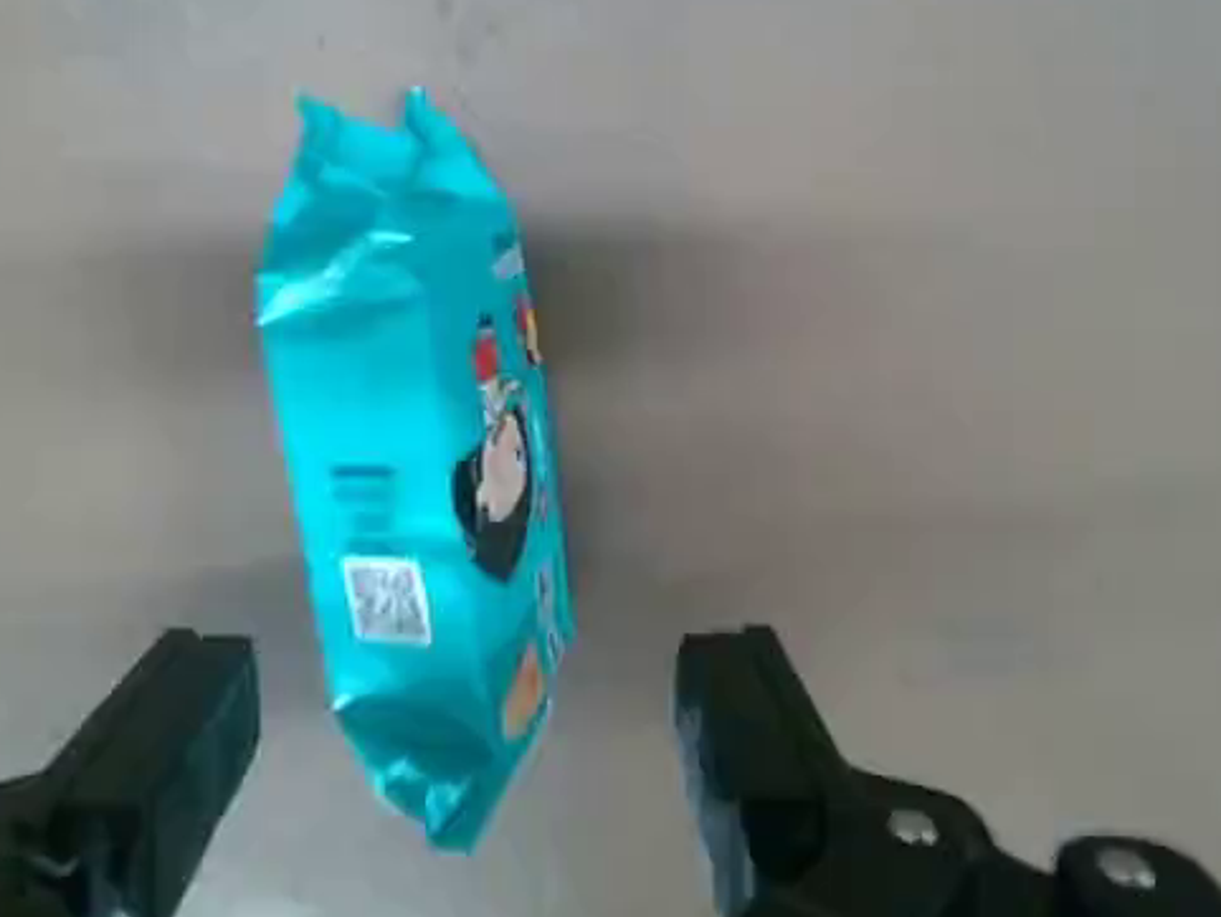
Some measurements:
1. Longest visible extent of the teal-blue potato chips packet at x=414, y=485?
122 millimetres, roughly.
